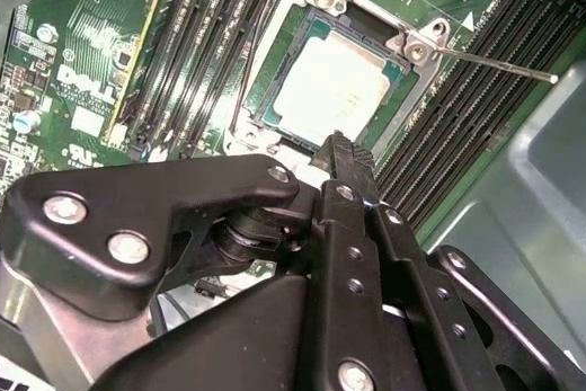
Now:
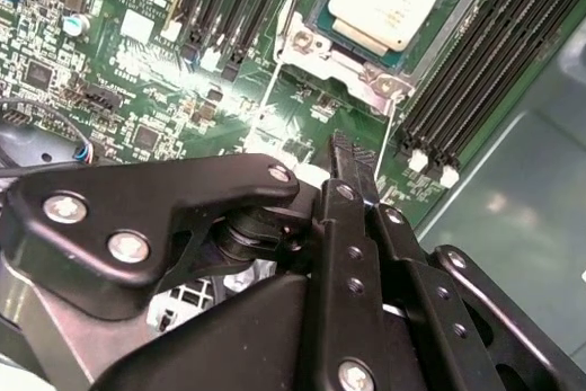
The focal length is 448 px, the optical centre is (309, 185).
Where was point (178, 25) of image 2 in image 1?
[124, 128]
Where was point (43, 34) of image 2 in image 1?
out of view
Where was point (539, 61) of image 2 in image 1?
[489, 151]
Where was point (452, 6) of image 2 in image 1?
[399, 102]
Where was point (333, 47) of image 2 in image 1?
[281, 142]
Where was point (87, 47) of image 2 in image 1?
[39, 140]
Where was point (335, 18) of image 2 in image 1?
[280, 117]
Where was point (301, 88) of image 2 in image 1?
hidden
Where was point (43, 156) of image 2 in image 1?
hidden
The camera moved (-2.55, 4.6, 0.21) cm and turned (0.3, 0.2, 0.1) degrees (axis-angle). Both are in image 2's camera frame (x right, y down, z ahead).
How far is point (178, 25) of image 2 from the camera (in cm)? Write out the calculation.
Same point in image 1: (124, 128)
Lens distortion: small
With the camera's turn undone = (124, 128) rotated by (-0.3, -0.2, -0.1) degrees = (122, 131)
Disparity in y = 131 - 25 = 106 px
Pixels from centre = 131 - 185 = -54 px
Depth = (focal length * move down - pixels from centre * move ahead) / disparity = (448 * 4.6 - (-54) * 0.21) / 106 = (2060.8 - (-11.34)) / 106 = 2072.14 / 106 = 19.5 cm
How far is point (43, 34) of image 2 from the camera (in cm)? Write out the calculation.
Same point in image 1: out of view, so can't triangulate
Estimated depth ≈ 21.0 cm
